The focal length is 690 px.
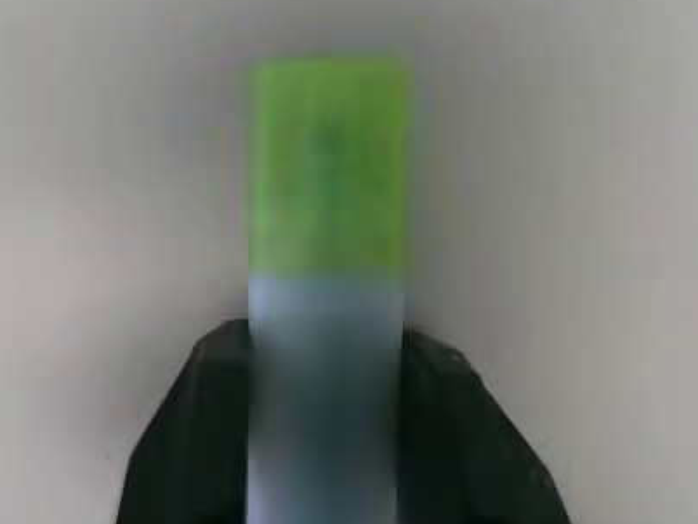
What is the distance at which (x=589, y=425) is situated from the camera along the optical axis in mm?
114

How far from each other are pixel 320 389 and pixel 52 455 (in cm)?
5.1

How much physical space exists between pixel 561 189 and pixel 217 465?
72 mm

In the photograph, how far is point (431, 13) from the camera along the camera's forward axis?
118 millimetres

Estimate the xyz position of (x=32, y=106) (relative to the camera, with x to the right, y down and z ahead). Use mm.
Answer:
(-56, -28, 118)

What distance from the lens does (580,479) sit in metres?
0.113

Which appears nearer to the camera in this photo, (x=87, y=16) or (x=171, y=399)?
(x=171, y=399)

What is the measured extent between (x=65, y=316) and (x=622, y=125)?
0.323 feet

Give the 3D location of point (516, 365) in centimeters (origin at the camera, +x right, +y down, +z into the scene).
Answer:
(2.7, 1.7, 11.5)

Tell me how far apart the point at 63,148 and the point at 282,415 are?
0.200 ft

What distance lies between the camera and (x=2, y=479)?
0.113 meters

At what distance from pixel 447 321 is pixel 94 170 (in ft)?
0.216

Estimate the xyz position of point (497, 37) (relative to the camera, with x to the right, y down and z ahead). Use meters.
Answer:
(0.024, -0.036, 0.118)

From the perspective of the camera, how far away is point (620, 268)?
0.116 m

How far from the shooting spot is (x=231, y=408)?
8.8cm

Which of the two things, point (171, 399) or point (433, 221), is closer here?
point (171, 399)

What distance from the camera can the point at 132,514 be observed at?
0.238ft

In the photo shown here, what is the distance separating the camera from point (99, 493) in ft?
0.370

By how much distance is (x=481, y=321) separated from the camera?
115mm

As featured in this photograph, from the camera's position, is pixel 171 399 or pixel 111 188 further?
pixel 111 188

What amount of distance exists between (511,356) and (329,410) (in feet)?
0.108
